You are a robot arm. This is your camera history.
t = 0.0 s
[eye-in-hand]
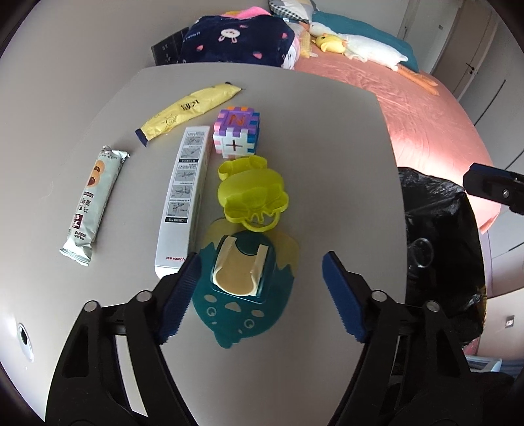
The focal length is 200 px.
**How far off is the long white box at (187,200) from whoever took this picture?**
About 15.2 centimetres

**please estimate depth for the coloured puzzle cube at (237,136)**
About 17.4 centimetres

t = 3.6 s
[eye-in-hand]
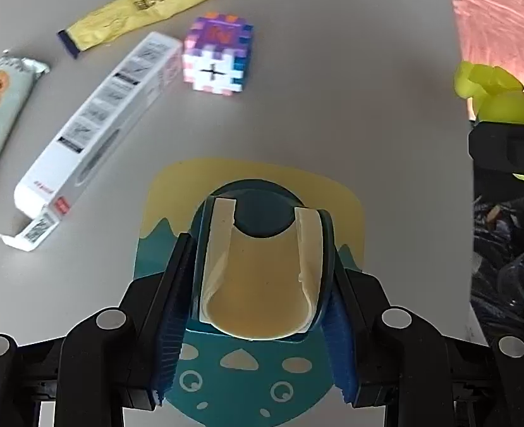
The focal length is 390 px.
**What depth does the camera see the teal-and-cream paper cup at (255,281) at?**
About 9.1 centimetres

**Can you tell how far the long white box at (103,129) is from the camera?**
About 20.9 centimetres

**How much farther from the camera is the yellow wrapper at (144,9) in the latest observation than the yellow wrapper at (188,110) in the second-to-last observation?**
5.2 centimetres

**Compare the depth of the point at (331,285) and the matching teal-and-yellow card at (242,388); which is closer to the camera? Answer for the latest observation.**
The point at (331,285)

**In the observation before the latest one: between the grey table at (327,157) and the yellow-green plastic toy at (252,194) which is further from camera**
The grey table

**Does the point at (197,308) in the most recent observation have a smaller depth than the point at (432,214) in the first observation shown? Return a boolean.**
True

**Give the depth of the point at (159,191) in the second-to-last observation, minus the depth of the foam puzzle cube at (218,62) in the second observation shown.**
-4.8 centimetres

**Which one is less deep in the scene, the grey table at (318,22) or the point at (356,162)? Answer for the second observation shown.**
The point at (356,162)

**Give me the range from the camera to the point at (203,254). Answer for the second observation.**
About 9.1 centimetres

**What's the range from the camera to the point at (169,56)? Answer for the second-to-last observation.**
About 36.9 centimetres

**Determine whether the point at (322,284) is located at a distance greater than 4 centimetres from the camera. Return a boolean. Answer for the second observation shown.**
True

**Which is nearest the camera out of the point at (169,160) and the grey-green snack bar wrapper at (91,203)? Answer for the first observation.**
The grey-green snack bar wrapper at (91,203)

